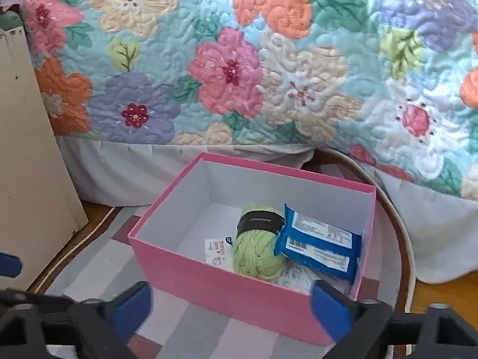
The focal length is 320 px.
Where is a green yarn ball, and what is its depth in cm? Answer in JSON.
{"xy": [256, 260], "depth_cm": 40.4}
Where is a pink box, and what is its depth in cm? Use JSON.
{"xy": [202, 204], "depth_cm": 55.4}
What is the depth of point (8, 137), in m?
0.377
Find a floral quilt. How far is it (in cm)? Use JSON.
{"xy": [412, 47], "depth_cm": 28.7}
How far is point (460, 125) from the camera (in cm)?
30.3
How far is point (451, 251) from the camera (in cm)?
38.2
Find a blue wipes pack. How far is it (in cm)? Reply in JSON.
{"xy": [327, 248], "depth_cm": 40.6}
